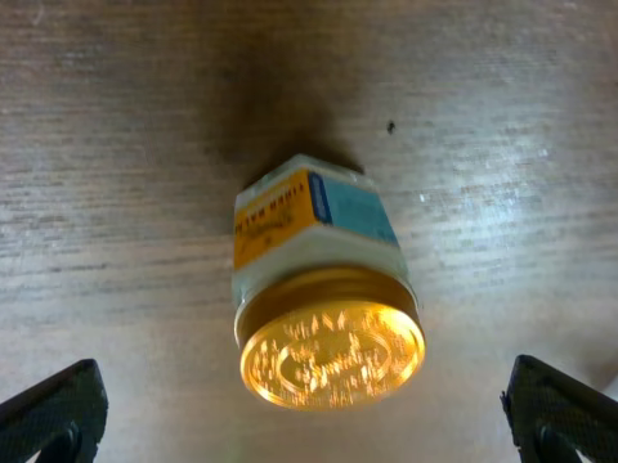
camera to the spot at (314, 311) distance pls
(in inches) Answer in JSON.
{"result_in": 3.0}
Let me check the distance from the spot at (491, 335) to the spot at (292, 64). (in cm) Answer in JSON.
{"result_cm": 14.3}
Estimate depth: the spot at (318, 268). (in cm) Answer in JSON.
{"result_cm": 8.1}
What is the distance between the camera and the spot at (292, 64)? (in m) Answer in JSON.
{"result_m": 0.098}
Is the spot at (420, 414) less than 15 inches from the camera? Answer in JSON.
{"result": true}
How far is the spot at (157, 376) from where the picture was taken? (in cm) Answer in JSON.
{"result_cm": 17.3}
